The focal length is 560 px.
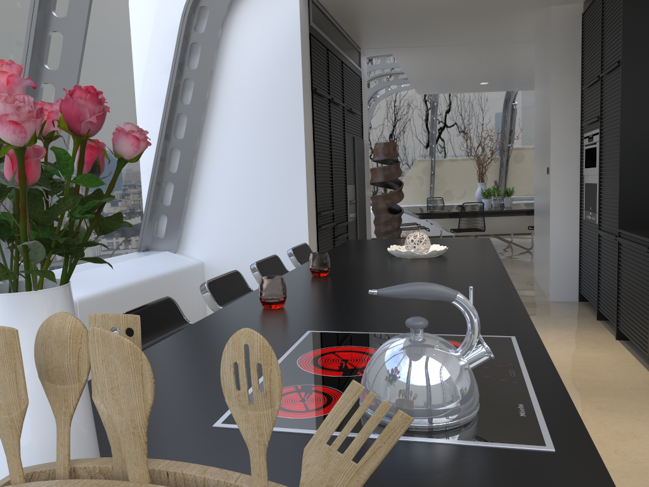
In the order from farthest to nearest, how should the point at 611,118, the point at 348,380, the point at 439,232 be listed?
the point at 439,232 → the point at 611,118 → the point at 348,380

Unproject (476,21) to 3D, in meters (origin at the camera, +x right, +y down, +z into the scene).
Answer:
(1.59, -2.32, 5.89)

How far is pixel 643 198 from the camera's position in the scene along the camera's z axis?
4.16 m

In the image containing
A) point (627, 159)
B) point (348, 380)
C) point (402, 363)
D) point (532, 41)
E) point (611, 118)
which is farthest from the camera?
point (532, 41)

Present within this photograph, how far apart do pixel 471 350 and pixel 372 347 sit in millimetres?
415

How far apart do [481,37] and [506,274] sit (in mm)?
4942

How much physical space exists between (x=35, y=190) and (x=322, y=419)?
59 cm

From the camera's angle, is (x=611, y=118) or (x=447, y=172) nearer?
(x=611, y=118)

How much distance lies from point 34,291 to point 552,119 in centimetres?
562

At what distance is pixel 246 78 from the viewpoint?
4.70m

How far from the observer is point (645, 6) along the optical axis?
4.02 metres

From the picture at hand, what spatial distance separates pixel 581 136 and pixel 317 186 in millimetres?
2688

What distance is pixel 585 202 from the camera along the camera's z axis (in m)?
5.35

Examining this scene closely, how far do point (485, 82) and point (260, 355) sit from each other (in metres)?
9.97

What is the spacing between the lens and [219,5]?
15.1 ft

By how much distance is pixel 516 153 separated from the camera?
1229 centimetres

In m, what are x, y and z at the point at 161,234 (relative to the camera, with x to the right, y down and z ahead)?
(-1.47, -0.08, 5.07)

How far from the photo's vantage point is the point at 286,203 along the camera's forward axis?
4.73 meters

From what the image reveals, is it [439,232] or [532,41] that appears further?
[439,232]

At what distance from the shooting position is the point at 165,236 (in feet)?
16.3

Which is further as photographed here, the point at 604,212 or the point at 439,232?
the point at 439,232

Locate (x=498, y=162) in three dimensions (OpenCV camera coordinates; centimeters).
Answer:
(383, -178, 1237)

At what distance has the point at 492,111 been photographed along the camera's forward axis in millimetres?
12011
